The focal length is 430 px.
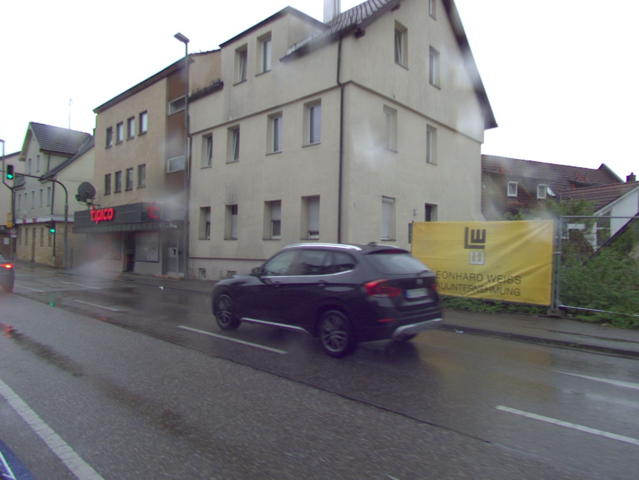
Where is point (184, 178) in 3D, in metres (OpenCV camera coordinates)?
(-5.63, -2.50, 18.06)

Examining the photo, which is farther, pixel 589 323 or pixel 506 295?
pixel 506 295

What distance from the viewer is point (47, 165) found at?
111 ft

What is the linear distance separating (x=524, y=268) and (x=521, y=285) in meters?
0.37

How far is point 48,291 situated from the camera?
15094mm

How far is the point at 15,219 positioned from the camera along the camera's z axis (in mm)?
39527

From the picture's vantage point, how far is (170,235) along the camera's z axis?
20.2 m

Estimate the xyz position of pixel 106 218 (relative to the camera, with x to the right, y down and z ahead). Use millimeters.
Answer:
(-10872, -1073, 22302)

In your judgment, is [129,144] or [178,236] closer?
[178,236]

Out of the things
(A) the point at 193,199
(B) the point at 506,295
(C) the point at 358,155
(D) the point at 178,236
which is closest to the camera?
(B) the point at 506,295

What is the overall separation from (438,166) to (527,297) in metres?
8.32

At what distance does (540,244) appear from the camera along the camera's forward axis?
29.1 ft

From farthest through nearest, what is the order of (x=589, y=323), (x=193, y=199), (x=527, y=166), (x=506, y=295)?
(x=527, y=166) → (x=193, y=199) → (x=506, y=295) → (x=589, y=323)

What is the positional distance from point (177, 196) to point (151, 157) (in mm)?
3295

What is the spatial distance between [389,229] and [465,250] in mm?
4363

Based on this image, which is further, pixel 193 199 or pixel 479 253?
pixel 193 199

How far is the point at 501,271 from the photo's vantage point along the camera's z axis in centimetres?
946

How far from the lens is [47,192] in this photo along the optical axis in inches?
1292

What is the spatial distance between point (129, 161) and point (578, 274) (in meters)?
21.9

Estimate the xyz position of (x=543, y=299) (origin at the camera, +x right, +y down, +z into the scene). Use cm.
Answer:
(467, 121, 875)

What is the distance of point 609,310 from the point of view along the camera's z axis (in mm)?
8366

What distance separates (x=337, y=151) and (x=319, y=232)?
241 cm

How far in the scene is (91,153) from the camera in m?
32.8
